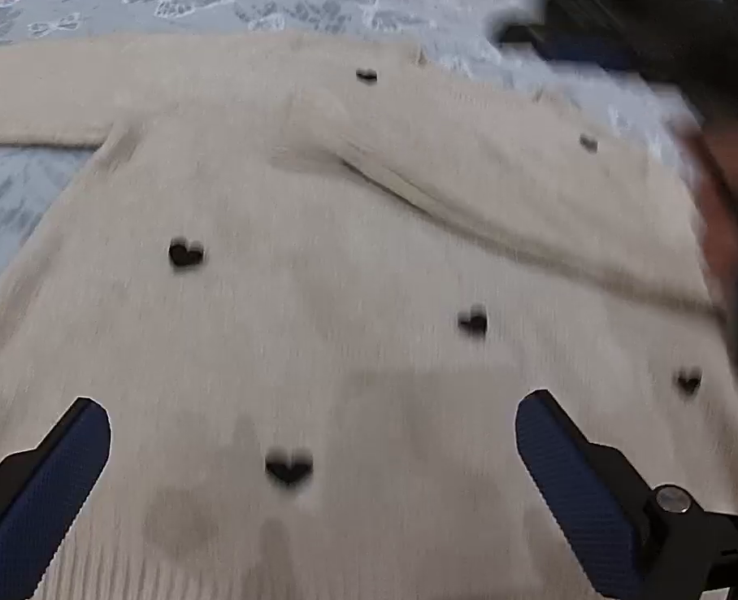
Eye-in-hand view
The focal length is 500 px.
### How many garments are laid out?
Just one.

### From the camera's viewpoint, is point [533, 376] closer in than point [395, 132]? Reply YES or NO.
YES

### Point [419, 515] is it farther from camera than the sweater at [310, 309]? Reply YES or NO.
NO

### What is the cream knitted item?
It is a long-sleeved sweater with a dark heart pattern.

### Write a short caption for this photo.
A robot gripper hovers over a cream sweater laid out on a pale blue patterned fabric.

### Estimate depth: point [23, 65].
About 33.9cm

